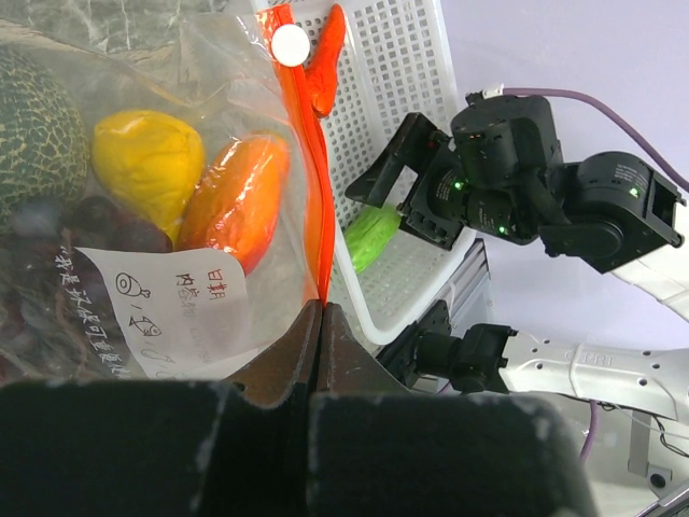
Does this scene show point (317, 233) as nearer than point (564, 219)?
Yes

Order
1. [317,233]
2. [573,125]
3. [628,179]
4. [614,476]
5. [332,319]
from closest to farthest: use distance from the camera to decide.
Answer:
1. [332,319]
2. [317,233]
3. [628,179]
4. [573,125]
5. [614,476]

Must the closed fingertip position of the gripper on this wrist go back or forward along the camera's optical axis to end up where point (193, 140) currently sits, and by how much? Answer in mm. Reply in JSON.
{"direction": "forward", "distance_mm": 91}

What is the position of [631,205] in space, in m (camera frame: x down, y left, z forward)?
(-0.040, -0.204, 0.296)

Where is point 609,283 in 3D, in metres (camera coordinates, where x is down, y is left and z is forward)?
(0.039, -0.466, 0.729)

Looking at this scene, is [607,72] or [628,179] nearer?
[628,179]

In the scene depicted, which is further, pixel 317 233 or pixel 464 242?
pixel 464 242

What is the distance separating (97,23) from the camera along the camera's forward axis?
29.4cm

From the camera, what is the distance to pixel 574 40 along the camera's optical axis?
0.59 meters

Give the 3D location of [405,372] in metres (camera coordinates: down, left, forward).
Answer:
(0.160, -0.090, 0.608)

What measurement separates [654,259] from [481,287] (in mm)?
525

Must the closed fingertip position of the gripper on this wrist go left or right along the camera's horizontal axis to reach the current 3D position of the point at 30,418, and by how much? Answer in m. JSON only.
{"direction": "left", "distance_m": 0.018}

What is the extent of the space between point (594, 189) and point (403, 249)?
0.804ft

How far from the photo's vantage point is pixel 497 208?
36.0cm

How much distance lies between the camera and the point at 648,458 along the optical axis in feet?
2.54

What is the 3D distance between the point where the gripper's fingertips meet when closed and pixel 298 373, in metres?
0.07

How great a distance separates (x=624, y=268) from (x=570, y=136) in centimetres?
40.2

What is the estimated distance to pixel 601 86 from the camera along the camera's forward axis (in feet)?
1.95

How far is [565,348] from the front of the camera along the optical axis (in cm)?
49.2

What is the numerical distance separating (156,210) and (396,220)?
0.32m

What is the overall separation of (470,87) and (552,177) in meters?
0.44

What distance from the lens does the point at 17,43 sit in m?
0.26

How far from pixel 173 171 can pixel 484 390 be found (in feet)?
1.52

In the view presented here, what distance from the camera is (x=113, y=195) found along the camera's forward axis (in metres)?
0.23

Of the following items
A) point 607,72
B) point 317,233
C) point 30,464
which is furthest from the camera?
point 607,72

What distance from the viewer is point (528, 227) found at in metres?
0.35

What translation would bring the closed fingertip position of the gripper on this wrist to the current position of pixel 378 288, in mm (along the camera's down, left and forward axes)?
(12, -45, 316)
